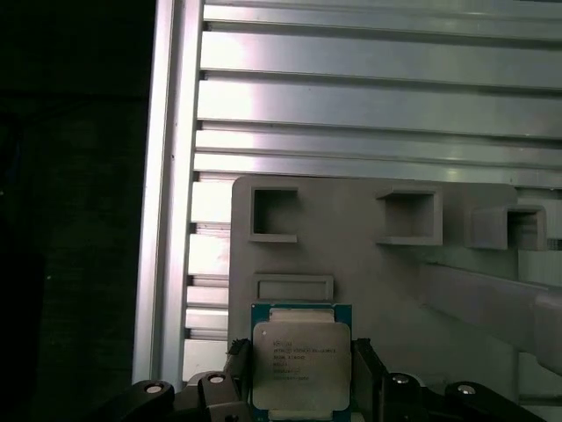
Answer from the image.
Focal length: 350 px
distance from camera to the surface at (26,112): 109.4 cm.
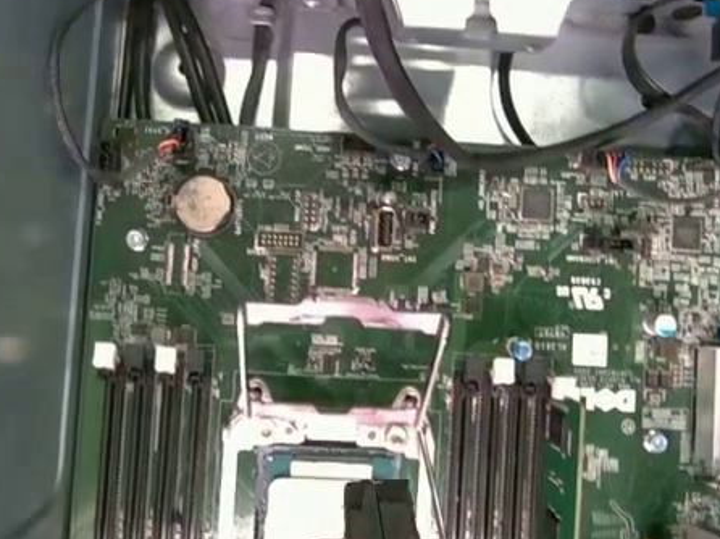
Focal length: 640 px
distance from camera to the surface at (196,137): 23.2 cm.
